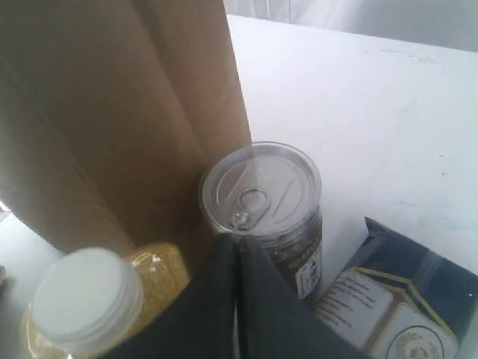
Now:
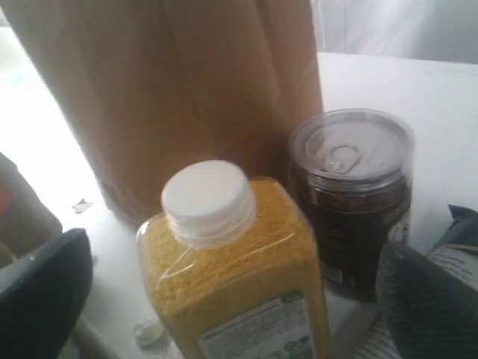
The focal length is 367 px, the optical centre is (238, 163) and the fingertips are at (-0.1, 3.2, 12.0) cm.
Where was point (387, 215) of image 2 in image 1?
[294, 262]
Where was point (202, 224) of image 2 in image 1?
[74, 339]
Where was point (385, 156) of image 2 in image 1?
[292, 205]
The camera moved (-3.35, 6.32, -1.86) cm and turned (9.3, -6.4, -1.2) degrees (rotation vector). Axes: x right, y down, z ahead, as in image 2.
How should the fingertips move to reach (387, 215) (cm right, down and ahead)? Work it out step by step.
In image 1: (294, 262)
Lens distortion: small
Without the rotation = (294, 262) rotated by (-9.3, 6.4, 1.2) degrees = (339, 335)
Shift in y = 335 - 215 = 120 px
Pixels from centre = 335 - 163 = 172 px
Depth = (focal length * move down - pixels from centre * move ahead) / shift = (367 * 6.32 - 172 * (-1.86)) / 120 = (2319.44 - (-319.92)) / 120 = 2639.36 / 120 = 22.0 cm
Right of the camera = (x - centre x) * depth / focal length = (387 - 238) * 22.0 / 367 = 8.9 cm
Down from the camera = (y - centre y) * depth / focal length = (215 - 163) * 22.0 / 367 = 3.1 cm
Offset = (right, down, depth) - fingertips = (8.9, 3.1, 22.0) - (-0.1, 3.2, 12.0) = (9.0, -0.1, 10.0) cm
Between the fingers? no
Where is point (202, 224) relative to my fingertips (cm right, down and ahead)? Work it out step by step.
In image 1: (74, 339)
Lens distortion: small
Without the rotation = (74, 339) rotated by (-9.3, 6.4, 1.2) degrees = (104, 405)
Shift in y = 405 - 224 = 181 px
Pixels from centre = 405 - 163 = 242 px
Depth = (focal length * move down - pixels from centre * move ahead) / shift = (367 * 6.32 - 242 * (-1.86)) / 181 = (2319.44 - (-450.12)) / 181 = 2769.56 / 181 = 15.3 cm
Right of the camera = (x - centre x) * depth / focal length = (202 - 238) * 15.3 / 367 = -1.5 cm
Down from the camera = (y - centre y) * depth / focal length = (224 - 163) * 15.3 / 367 = 2.5 cm
Offset = (right, down, depth) - fingertips = (-1.5, 2.5, 15.3) - (-0.1, 3.2, 12.0) = (-1.4, -0.7, 3.3) cm
Between the fingers? no
